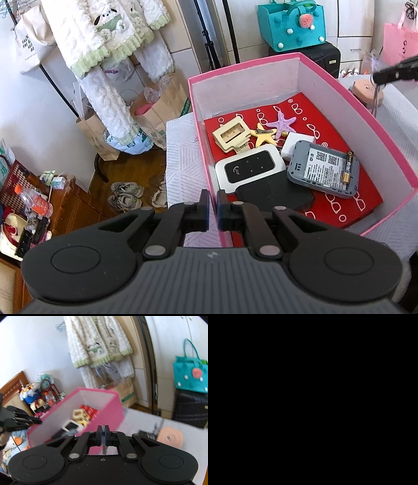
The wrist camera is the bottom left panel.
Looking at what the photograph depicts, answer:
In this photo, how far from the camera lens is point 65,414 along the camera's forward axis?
1.267 feet

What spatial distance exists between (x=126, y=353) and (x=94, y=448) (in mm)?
861

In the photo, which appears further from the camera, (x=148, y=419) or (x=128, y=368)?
(x=128, y=368)

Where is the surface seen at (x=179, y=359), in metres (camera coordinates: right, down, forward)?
(0.566, -0.348, 0.481)

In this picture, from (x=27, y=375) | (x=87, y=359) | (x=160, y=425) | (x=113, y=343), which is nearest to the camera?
(x=160, y=425)

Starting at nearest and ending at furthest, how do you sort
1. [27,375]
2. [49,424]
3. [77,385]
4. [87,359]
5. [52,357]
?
[49,424] → [87,359] → [27,375] → [52,357] → [77,385]

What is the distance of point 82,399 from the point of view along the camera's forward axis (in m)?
0.44

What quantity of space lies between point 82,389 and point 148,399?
3.352 feet

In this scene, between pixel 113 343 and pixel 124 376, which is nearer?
pixel 113 343

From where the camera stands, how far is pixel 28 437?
250mm

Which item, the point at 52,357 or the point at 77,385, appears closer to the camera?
the point at 52,357

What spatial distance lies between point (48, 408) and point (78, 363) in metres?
0.59

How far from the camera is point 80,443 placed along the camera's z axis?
2.85 inches

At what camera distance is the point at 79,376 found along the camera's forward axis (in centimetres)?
137.3

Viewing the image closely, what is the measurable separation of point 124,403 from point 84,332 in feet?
2.66

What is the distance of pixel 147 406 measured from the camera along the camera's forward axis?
1210 millimetres

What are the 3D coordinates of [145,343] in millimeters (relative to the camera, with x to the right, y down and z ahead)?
(274, -403, 476)

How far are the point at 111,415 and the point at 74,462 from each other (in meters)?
0.23

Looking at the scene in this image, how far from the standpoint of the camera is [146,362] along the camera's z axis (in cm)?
92.0

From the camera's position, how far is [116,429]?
31.1 centimetres

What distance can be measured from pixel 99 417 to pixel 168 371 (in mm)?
795

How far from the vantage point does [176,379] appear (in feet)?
1.68

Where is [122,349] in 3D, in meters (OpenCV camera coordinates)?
(0.190, -0.530, 0.784)
